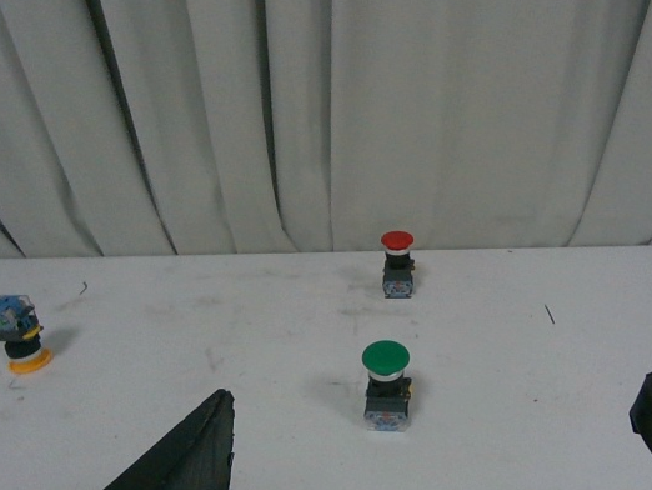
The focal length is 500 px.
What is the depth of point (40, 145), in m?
0.61
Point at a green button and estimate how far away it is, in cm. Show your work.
Position in the image: (385, 358)
Opposite edges: (362, 358), (409, 358)
Span in pixels = 409 - 362 = 47 px
Real span ~ 3.7 cm
Distance = focal length * real span / span in pixels = 500 * 3.7 / 47 = 39.4 cm
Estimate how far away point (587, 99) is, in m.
0.57
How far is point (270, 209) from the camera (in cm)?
65.5
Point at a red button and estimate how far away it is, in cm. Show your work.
Position in the image: (396, 241)
Opposite edges: (381, 241), (412, 241)
Span in pixels = 412 - 381 = 31 px
Real span ~ 3.6 cm
Distance = focal length * real span / span in pixels = 500 * 3.6 / 31 = 58.1 cm
